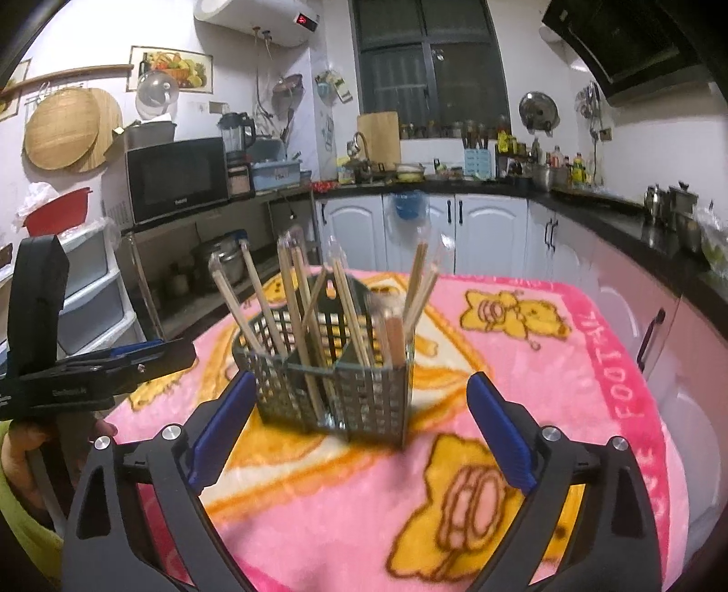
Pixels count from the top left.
Operator: Does pixel x=256, y=468 appear deeper in the image than pixel x=256, y=319?
Robot: No.
Operator: Estimate, in the real 3D scene, the distance from pixel x=542, y=241 to pixel x=256, y=319. In cm, please. Roughly is fine.
Robot: Pixel x=256, y=319 lies at a distance from pixel x=542, y=241 of about 122 centimeters.
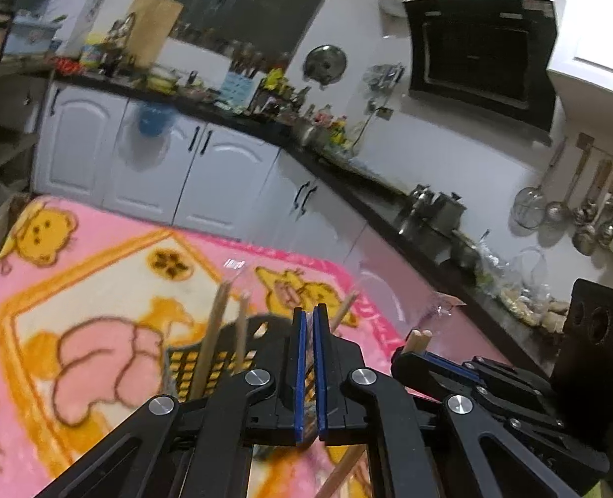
Operator: Does pixel x=113, y=365 appear deeper in the image than pixel x=421, y=120?
Robot: No.
Operator: Estimate, in the real 3D scene, the distance from pixel x=362, y=182 to pixel x=337, y=272. In cm, please. Roughly is fine.
Robot: Pixel x=337, y=272 lies at a distance from pixel x=362, y=182 of about 63 centimeters.
